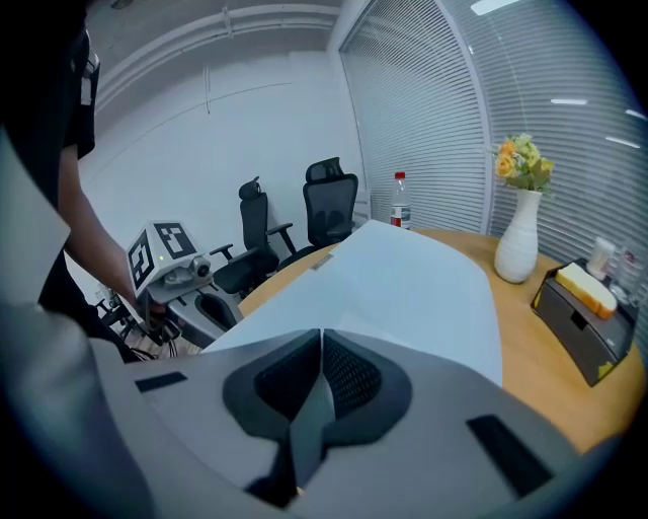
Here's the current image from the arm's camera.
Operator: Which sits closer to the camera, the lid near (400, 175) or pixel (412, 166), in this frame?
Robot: the lid near (400, 175)
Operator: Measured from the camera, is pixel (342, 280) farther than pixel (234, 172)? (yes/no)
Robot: no
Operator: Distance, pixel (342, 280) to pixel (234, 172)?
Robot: 65.7in
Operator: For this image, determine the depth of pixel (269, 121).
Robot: 45.1in
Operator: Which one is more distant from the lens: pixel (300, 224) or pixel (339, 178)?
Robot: pixel (300, 224)
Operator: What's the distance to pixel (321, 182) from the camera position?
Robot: 46.3in
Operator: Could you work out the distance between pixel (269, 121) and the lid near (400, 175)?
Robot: 59.6in
